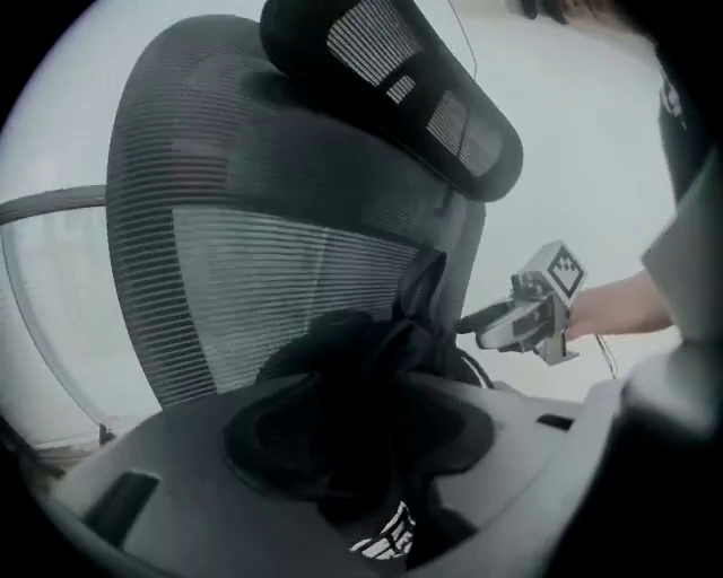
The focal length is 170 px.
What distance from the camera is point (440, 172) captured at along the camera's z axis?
20.3 cm

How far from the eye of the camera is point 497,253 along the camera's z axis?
0.480 metres

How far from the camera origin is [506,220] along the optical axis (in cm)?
45.2

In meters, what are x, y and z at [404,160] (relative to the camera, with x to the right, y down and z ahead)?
(0.051, -0.151, 0.170)

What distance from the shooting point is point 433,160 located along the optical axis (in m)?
0.182

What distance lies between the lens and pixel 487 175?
21.2 centimetres

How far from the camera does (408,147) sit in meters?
0.162

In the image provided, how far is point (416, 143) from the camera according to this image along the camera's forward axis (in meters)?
0.157

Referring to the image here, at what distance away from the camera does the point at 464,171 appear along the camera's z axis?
0.665 feet
